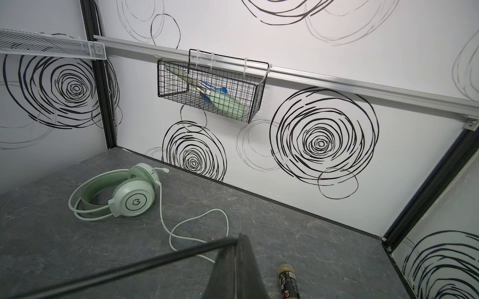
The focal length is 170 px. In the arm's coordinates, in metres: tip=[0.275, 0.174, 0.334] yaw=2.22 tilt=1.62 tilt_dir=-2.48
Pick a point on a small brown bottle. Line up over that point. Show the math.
Small brown bottle: at (288, 284)
Where the gripper would land: below the picture
Gap right in the picture ≈ 0.158 m
Gap up in the picture ≈ 0.149 m
Picture right, in the arm's axes = (cos(yaw), sin(yaw)) = (cos(2.22), sin(2.22)) = (-0.605, 0.797)
Picture up, in the arm's axes = (-sin(yaw), cos(yaw)) = (-0.797, -0.605)
Move = gap right × picture right + gap up × picture up = 0.158 × (-0.605, 0.797) + 0.149 × (-0.797, -0.605) = (-0.214, 0.036) m
New position = tip + move = (0.275, 0.174) + (-0.214, 0.036) = (0.061, 0.210) m
Length of the move = √((-0.214)² + 0.036²) = 0.217 m
Lined up before moving (within 0.02 m)? 0.217 ≥ 0.02, so no
